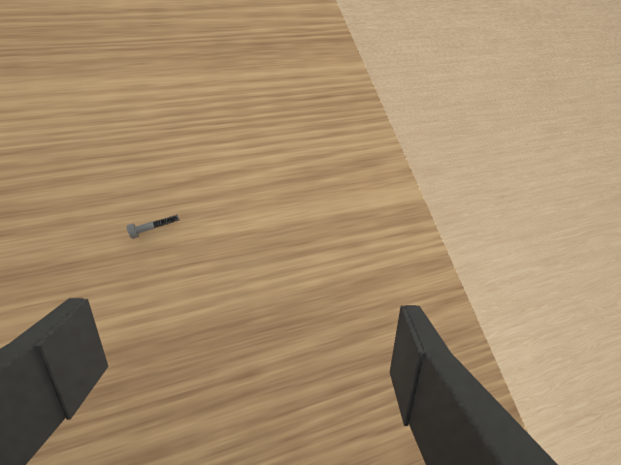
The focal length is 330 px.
Q1. Can you measure the spot at (507,358) to the bolt located at (148,226)? No need to be exact. Write numbers in words.
A1. One hundred thirty-four centimetres.

Q2. Can you measure the spot at (333,308) to the spot at (565,108)? No need to be exact. Write numbers in words.
A2. Two hundred sixteen centimetres.

Q3. Can you measure the spot at (609,368) to the spot at (162,236)? No need to be exact. Write numbers in words.
A3. One hundred sixty-five centimetres.

Q4. Can you measure the spot at (179,348) to the spot at (473,344)? No need to be exact. Write numbers in words.
A4. Twenty-two centimetres.

Q5. Compute the depth of the bolt located at (148,226) in camera coordinates. No need to be exact. Write numbers in words.
A5. Twenty-five centimetres.

